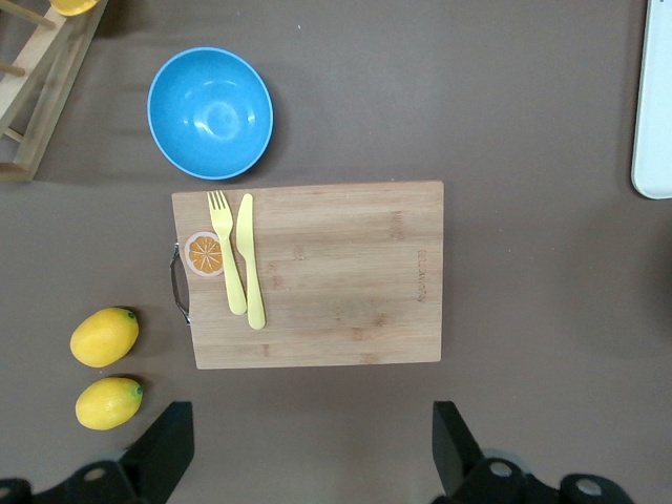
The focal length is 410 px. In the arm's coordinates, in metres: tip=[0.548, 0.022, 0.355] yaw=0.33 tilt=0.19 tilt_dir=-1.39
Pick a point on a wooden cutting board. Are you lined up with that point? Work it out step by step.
Wooden cutting board: at (351, 252)
Going straight down, the gripper lands at: (338, 230)
Offset right in the picture ~ 0.016 m
Offset up in the picture ~ -0.029 m
Picture right, in the arm's axes = (cos(yaw), sin(yaw)) = (cos(0.33), sin(0.33)) = (0.946, 0.324)
Picture up, in the arm's axes = (-sin(yaw), cos(yaw)) = (-0.324, 0.946)
Move = offset right * picture right + offset up * picture up = 0.016 * (0.946, 0.324) + (-0.029) * (-0.324, 0.946) = (0.025, -0.022) m
Goal = tip + move = (0.548, 0.022) + (0.025, -0.022) = (0.573, 0.000) m
Length of the move = sqrt(0.025**2 + (-0.022)**2) = 0.033 m
Lined up (within 0.02 m)? 0.033 >= 0.02, so no
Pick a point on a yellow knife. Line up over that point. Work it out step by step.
Yellow knife: at (246, 212)
Going straight down, the gripper lands at: (338, 230)
Offset right in the picture ~ -0.112 m
Offset up in the picture ~ 0.024 m
Picture right, in the arm's axes = (cos(yaw), sin(yaw)) = (cos(0.33), sin(0.33)) = (0.946, 0.324)
Picture up, in the arm's axes = (-sin(yaw), cos(yaw)) = (-0.324, 0.946)
Move = offset right * picture right + offset up * picture up = -0.112 * (0.946, 0.324) + 0.024 * (-0.324, 0.946) = (-0.114, -0.014) m
Goal = tip + move = (0.548, 0.022) + (-0.114, -0.014) = (0.434, 0.008) m
Length of the move = sqrt((-0.114)**2 + (-0.014)**2) = 0.115 m
Lined up before moving (within 0.02 m)? 0.115 >= 0.02, so no
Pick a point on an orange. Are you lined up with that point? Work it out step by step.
Orange: at (202, 247)
Going straight down, the gripper lands at: (338, 230)
Offset right in the picture ~ -0.170 m
Offset up in the picture ~ -0.019 m
Picture right, in the arm's axes = (cos(yaw), sin(yaw)) = (cos(0.33), sin(0.33)) = (0.946, 0.324)
Picture up, in the arm's axes = (-sin(yaw), cos(yaw)) = (-0.324, 0.946)
Move = offset right * picture right + offset up * picture up = -0.170 * (0.946, 0.324) + (-0.019) * (-0.324, 0.946) = (-0.155, -0.073) m
Goal = tip + move = (0.548, 0.022) + (-0.155, -0.073) = (0.393, -0.051) m
Length of the move = sqrt((-0.155)**2 + (-0.073)**2) = 0.171 m
Lined up (within 0.02 m)? 0.171 >= 0.02, so no
